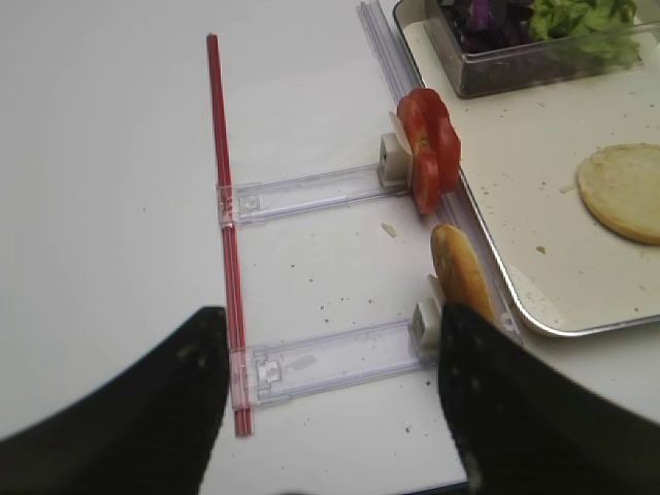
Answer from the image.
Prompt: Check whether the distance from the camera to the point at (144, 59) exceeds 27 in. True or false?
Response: False.

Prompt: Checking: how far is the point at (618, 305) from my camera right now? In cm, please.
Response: I'd estimate 34.1 cm.

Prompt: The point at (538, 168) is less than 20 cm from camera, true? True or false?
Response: False.

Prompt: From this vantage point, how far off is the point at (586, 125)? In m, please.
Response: Around 0.430 m.

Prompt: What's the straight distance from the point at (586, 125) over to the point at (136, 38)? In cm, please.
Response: About 44.7 cm, straight-line.

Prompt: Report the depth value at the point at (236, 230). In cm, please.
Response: The point at (236, 230) sits about 39.5 cm away.

